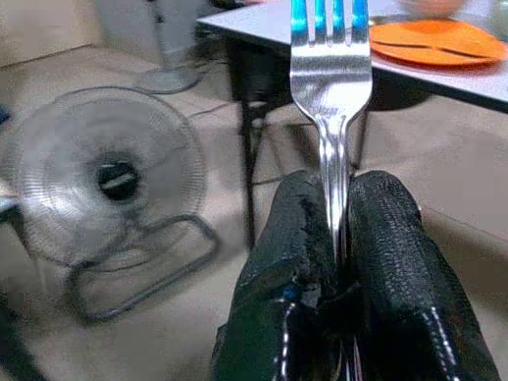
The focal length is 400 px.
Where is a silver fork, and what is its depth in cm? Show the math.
Location: (330, 68)
Opposite edges: (292, 97), (369, 97)
Size in pixels = 369 − 292 = 77 px
True size ≈ 2.1 cm
Distance from the camera = focal length × true size / size in pixels = 400 × 2.1 / 77 = 10.9 cm
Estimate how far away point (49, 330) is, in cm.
89.6
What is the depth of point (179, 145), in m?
0.958
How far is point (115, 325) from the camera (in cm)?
90.0
